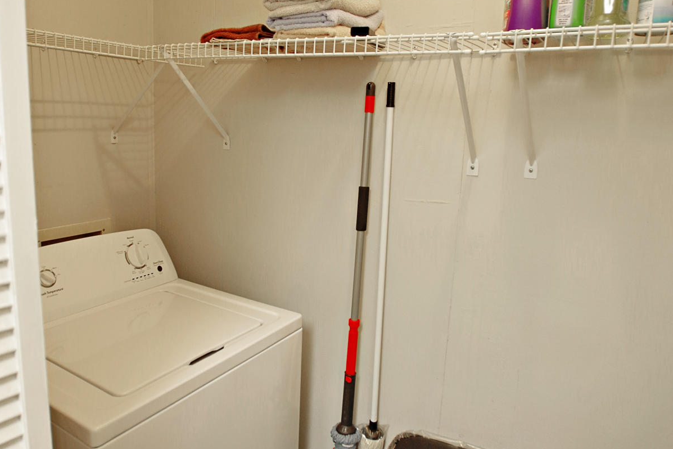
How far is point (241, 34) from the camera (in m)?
1.301
